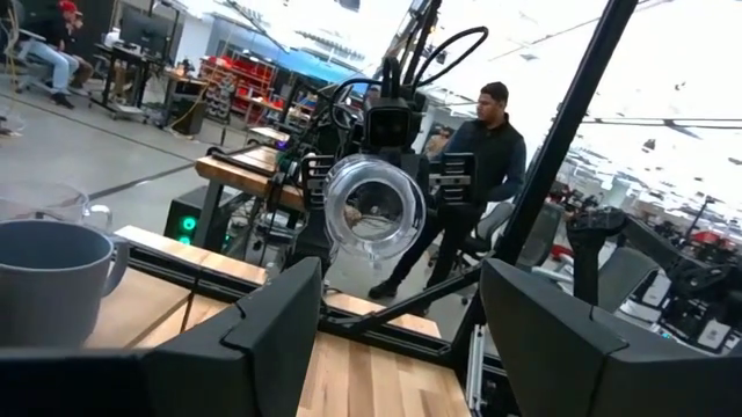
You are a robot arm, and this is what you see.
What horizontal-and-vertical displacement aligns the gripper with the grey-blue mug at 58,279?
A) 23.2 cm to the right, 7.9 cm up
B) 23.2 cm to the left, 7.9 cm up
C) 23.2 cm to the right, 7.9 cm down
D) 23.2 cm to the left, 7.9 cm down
D
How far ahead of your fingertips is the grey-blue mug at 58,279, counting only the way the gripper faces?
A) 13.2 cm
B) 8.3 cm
A
